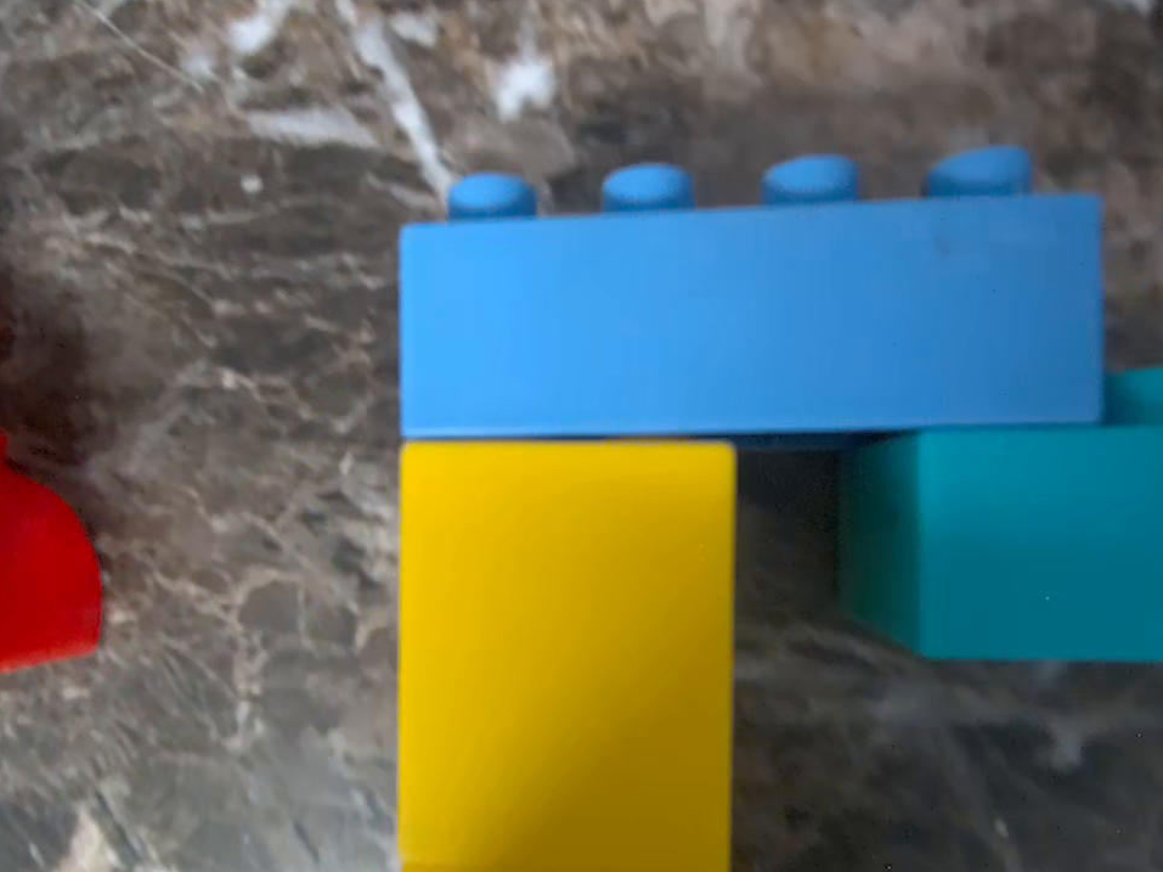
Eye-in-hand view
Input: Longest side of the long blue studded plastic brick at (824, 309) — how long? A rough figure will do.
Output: 6 cm
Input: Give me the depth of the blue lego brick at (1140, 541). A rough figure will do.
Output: 7 cm
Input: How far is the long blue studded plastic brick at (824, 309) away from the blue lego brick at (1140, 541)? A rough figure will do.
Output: 3 cm
